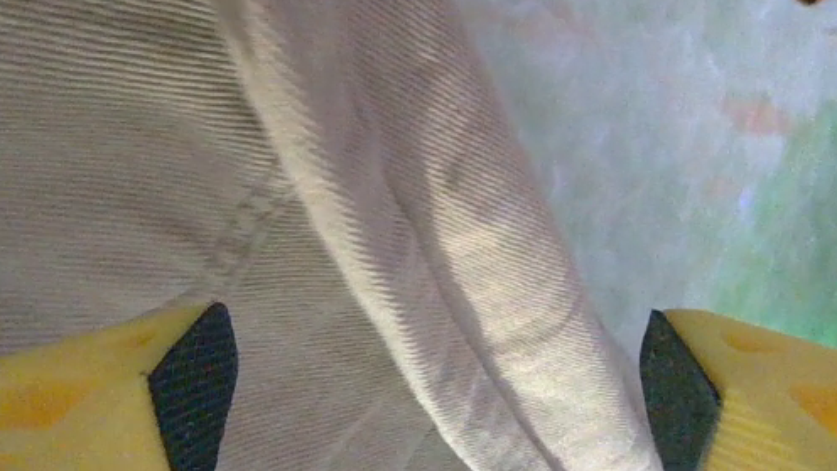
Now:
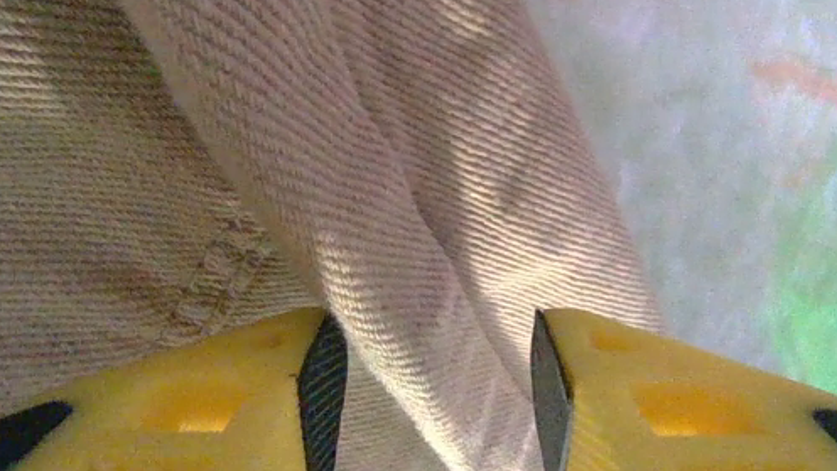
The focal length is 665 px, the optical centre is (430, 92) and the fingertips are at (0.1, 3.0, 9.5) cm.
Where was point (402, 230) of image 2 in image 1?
[377, 201]
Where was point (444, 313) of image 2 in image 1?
[412, 263]
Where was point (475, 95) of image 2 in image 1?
[426, 102]
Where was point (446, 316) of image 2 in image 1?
[413, 266]
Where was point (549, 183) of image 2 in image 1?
[482, 170]
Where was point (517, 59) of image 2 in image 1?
[457, 79]
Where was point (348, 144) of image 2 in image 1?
[343, 137]
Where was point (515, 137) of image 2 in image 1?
[456, 134]
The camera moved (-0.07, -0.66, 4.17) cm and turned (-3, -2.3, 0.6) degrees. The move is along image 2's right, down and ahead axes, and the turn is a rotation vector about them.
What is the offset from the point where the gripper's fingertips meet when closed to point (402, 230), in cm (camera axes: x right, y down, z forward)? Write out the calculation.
Same point in image 1: (377, 201)
Lens distortion: small
Without the rotation = (377, 201) rotated by (3, 2.3, -0.6) degrees = (405, 166)
Parallax in y = 166 − 230 = -64 px
Pixels from centre = 166 − 92 = 74 px
Depth = (focal length × move down − pixels from centre × move ahead) ÷ parallax = (665 × (-0.66) − 74 × 4.17) ÷ (-64) = (-438.9 − 308.58) ÷ (-64) = -747.48 ÷ (-64) = 11.7 cm
Right of the camera = (x − centre x) × depth ÷ focal length = (402 − 430) × 11.7 ÷ 665 = -0.5 cm
Down from the camera = (y − centre y) × depth ÷ focal length = (230 − 92) × 11.7 ÷ 665 = 2.4 cm
Offset = (right, down, depth) − fingertips = (-0.5, 2.4, 11.7) − (0.1, 3.0, 9.5) = (-0.6, -0.6, 2.2) cm
Is that point where the fingertips would close? no
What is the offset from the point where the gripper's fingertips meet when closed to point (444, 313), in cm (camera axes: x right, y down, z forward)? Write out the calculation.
Same point in image 1: (412, 263)
Lens distortion: small
Without the rotation = (412, 263) rotated by (3, 2.3, -0.6) degrees = (440, 226)
Parallax in y = 226 − 313 = -87 px
Pixels from centre = 226 − 92 = 134 px
Depth = (focal length × move down − pixels from centre × move ahead) ÷ parallax = (665 × (-0.66) − 134 × 4.17) ÷ (-87) = (-438.9 − 558.78) ÷ (-87) = -997.68 ÷ (-87) = 11.5 cm
Right of the camera = (x − centre x) × depth ÷ focal length = (444 − 430) × 11.5 ÷ 665 = 0.2 cm
Down from the camera = (y − centre y) × depth ÷ focal length = (313 − 92) × 11.5 ÷ 665 = 3.8 cm
Offset = (right, down, depth) − fingertips = (0.2, 3.8, 11.5) − (0.1, 3.0, 9.5) = (0.1, 0.8, 2.0) cm
Is that point where the fingertips would close? maybe
